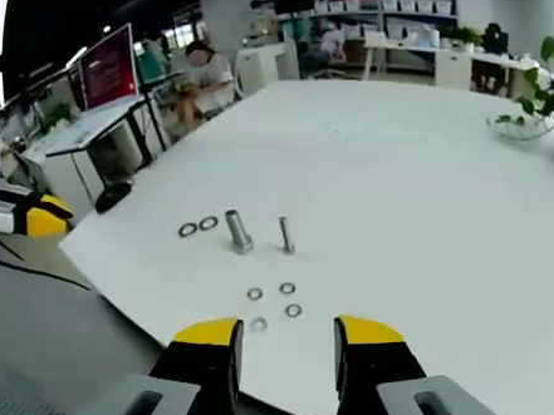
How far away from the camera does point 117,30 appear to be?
56.6cm

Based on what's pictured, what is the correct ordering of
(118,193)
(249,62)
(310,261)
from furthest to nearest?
(249,62) → (118,193) → (310,261)

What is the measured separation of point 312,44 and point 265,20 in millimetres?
1021

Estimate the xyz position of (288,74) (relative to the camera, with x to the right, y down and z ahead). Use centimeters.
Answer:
(17.6, -208.3, 380.7)

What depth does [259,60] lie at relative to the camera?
3243 millimetres

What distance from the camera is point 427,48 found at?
2137mm

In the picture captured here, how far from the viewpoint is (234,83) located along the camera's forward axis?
2.371 metres

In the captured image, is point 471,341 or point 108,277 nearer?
point 471,341

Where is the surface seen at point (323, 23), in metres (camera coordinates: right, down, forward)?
(0.942, -3.749, 4.417)

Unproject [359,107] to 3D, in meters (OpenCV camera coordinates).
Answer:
(0.260, -0.314, 0.765)

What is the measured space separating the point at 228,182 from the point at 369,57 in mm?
3046

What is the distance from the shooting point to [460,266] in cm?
28.2

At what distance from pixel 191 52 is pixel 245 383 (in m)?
2.479

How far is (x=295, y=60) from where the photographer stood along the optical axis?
3.666 meters

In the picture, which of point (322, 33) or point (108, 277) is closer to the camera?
point (108, 277)

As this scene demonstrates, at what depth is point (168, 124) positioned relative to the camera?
267.9cm

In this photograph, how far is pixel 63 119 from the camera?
2.412m

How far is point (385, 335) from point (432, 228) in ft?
1.047

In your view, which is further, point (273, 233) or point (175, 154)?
point (175, 154)

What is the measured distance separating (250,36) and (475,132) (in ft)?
16.577

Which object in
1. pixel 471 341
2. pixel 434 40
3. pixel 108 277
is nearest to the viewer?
pixel 471 341

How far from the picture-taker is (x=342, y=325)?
0.094 metres

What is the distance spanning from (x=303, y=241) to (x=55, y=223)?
31.8 cm
